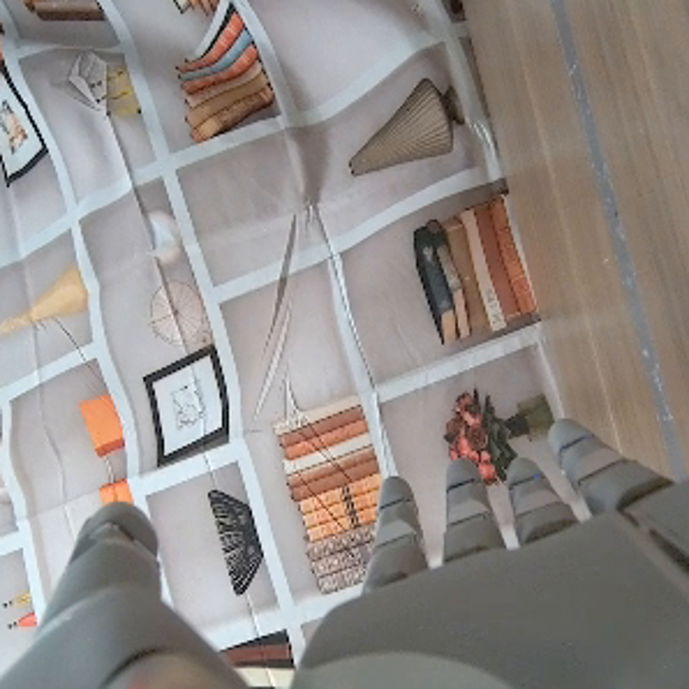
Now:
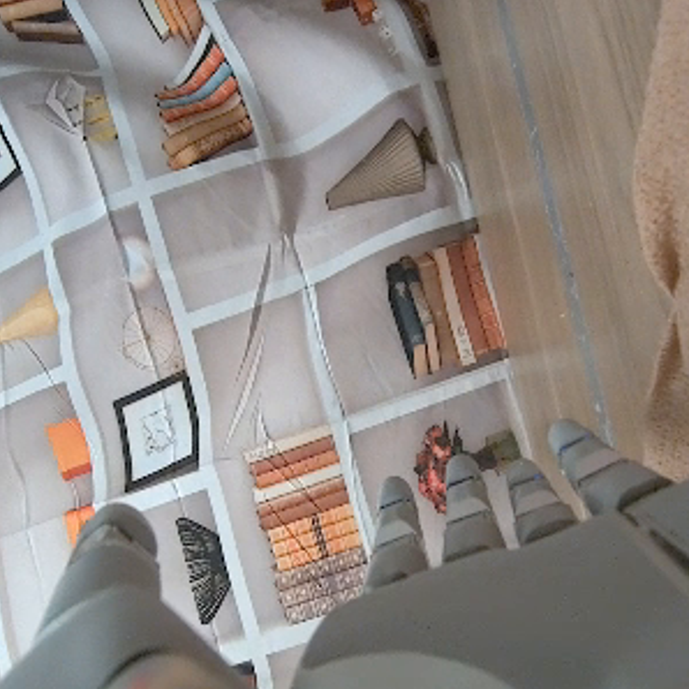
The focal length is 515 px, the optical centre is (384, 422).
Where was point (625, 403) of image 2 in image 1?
[678, 341]
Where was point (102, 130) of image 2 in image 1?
[126, 105]
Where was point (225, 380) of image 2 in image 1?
[253, 352]
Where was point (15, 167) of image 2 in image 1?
[41, 147]
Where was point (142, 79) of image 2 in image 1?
[162, 52]
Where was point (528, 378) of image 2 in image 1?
[562, 340]
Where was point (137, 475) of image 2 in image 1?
[168, 449]
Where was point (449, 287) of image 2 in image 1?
[478, 251]
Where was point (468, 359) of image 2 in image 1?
[498, 324]
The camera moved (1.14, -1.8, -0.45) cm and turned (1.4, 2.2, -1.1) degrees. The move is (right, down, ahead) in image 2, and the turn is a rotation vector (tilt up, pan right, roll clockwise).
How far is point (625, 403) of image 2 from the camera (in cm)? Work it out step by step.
In image 1: (678, 341)
Lens distortion: small, but non-square pixels can throw off triangulation
Estimated depth: about 25.2 cm
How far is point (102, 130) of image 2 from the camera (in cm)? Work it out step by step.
In image 1: (126, 105)
Lens distortion: small, but non-square pixels can throw off triangulation
Estimated depth: about 61.3 cm
